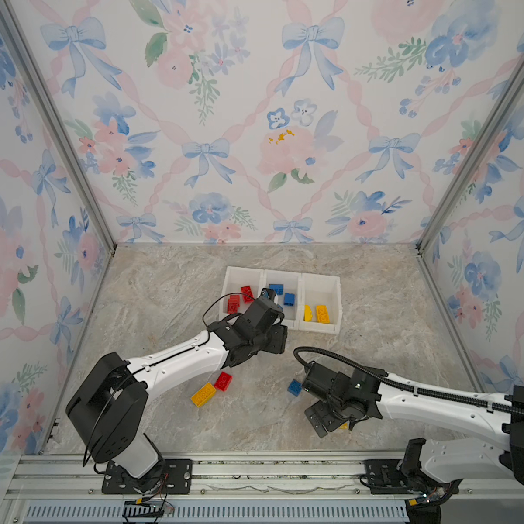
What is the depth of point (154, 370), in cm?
48.3
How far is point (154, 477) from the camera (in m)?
0.655
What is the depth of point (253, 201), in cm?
112.0
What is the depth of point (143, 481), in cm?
64.5
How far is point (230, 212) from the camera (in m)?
1.155
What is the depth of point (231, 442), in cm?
80.5
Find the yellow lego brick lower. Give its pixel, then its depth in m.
(206, 392), 0.867 m
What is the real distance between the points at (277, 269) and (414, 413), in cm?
70.8
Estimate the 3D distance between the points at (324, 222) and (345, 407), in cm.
75.7
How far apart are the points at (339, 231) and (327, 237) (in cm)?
4.8
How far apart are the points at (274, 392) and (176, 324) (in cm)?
36.3
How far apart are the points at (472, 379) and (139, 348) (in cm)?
96.8
